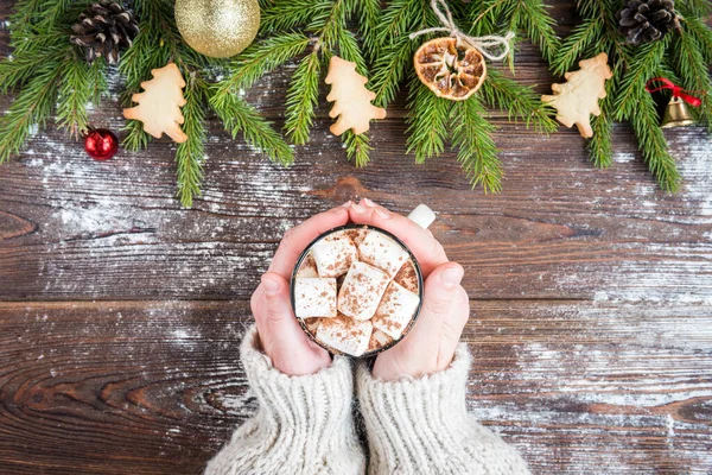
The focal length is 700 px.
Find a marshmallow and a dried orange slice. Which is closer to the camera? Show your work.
Marshmallow: at (362, 291), depth ≈ 43.6 cm
Dried orange slice: at (450, 68), depth ≈ 51.0 cm
Depths: 43.6 < 51.0
Closer to the camera: marshmallow
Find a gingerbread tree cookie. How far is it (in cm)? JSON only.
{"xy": [580, 94], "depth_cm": 53.1}
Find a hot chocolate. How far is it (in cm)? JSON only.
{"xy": [356, 290], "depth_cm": 43.6}
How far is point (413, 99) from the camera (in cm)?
54.6
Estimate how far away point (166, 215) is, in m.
0.561
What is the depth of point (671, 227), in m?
0.562
